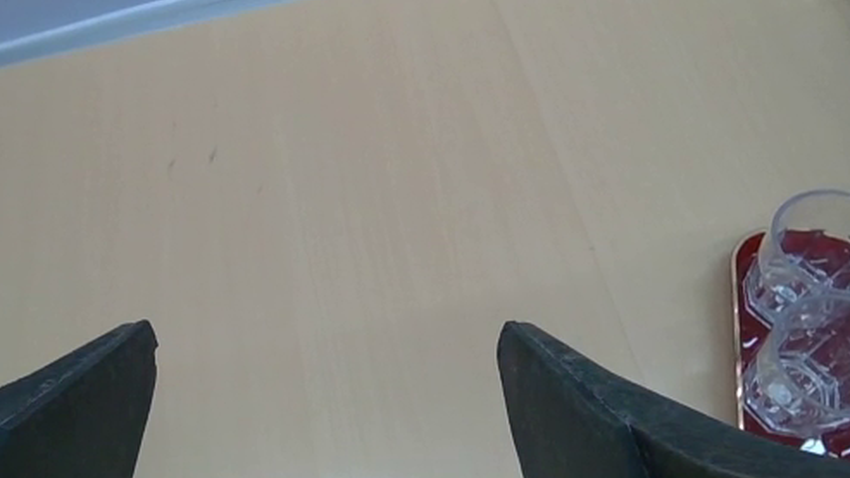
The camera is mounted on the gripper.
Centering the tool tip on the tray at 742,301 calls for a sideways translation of 24 cm right.
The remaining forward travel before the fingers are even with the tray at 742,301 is 15 cm.
